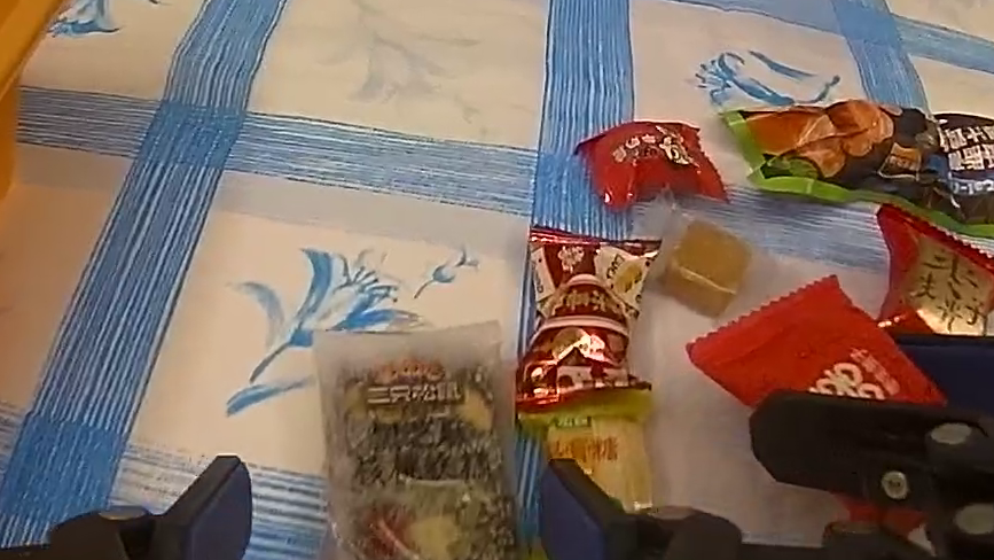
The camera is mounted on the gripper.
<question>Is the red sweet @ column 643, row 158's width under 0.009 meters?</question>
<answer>no</answer>
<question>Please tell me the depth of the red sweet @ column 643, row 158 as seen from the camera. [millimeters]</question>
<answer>227</answer>
